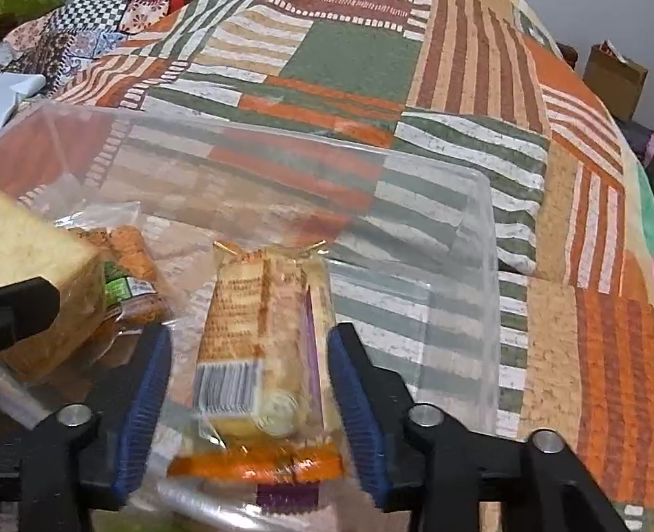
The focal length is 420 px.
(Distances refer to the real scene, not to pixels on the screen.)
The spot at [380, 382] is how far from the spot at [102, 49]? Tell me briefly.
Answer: I'd say 36.8 inches.
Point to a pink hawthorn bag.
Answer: I can't find the pink hawthorn bag in this picture.
